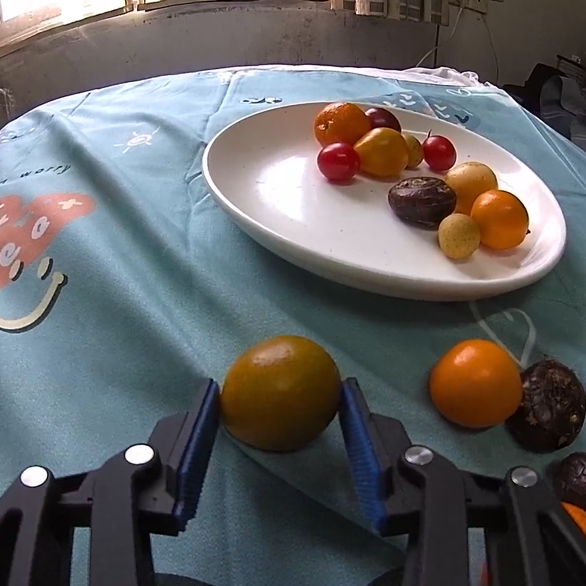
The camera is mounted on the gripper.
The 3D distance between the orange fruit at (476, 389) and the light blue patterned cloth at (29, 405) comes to 0.191 m.
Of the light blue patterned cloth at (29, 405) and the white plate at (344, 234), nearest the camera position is the light blue patterned cloth.
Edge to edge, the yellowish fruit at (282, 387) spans 0.038 m.
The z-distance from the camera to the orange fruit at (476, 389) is 0.119 m.
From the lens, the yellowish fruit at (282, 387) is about 0.106 m away.
